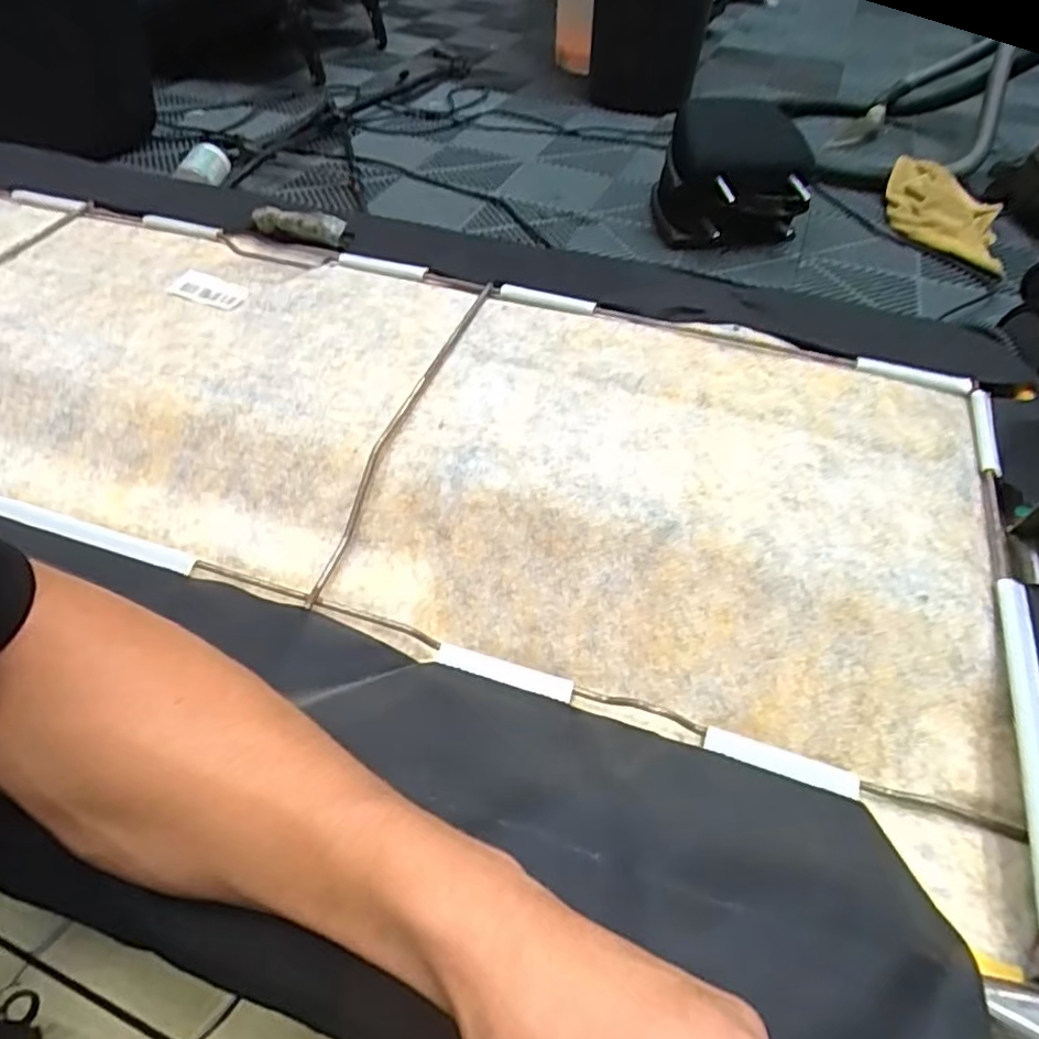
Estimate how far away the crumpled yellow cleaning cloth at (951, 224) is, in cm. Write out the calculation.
Opposite edges: (898, 158), (1001, 278)
Physical span ~ 30.4 cm
Span in the image = sqrt((1001 - 898)**2 + (278 - 158)**2) = 158 px
Focal length ~ 660 px
Distance = focal length * physical span / span in the image = 660 * 30.4 / 158 = 127.0 cm
